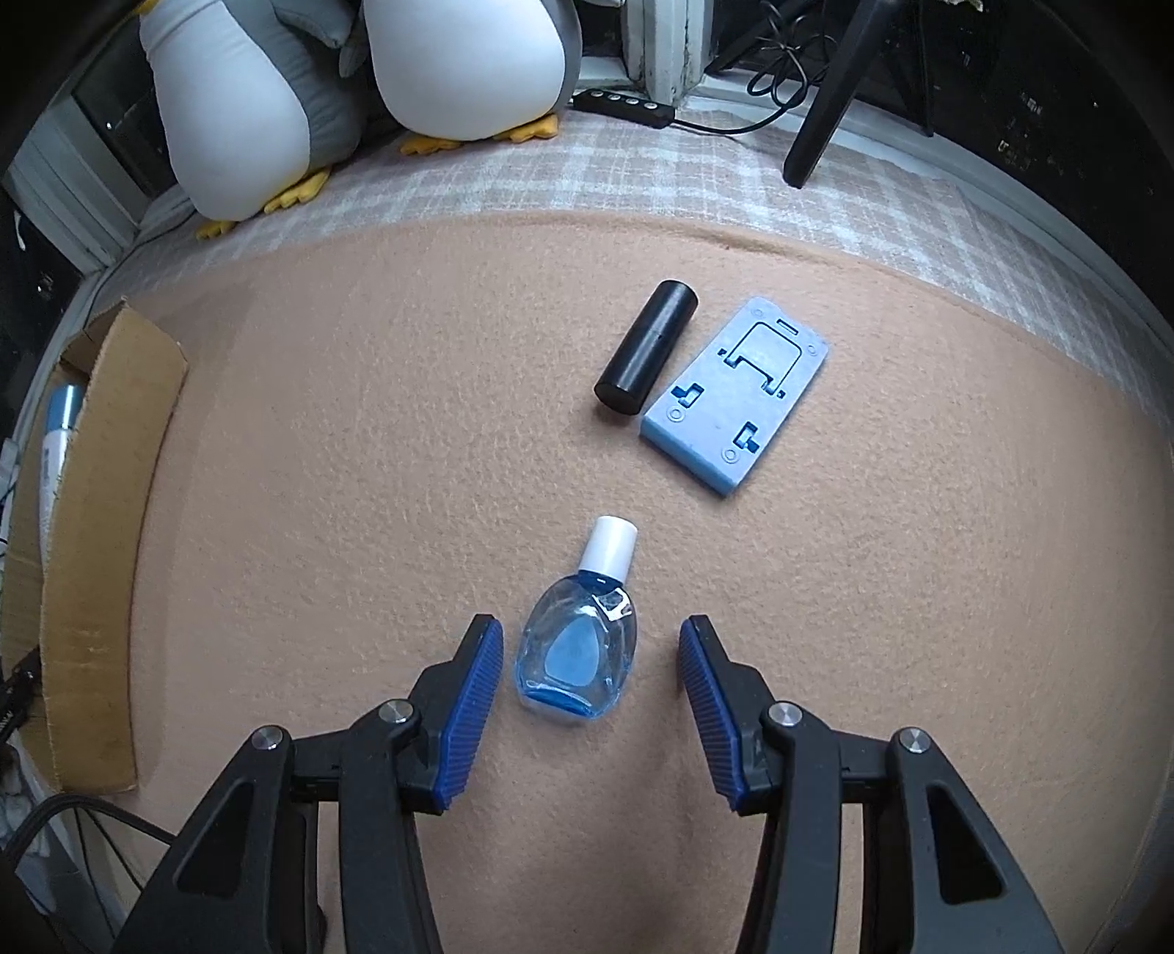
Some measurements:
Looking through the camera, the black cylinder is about 13.7 centimetres away.
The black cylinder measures 1.6 centimetres across.
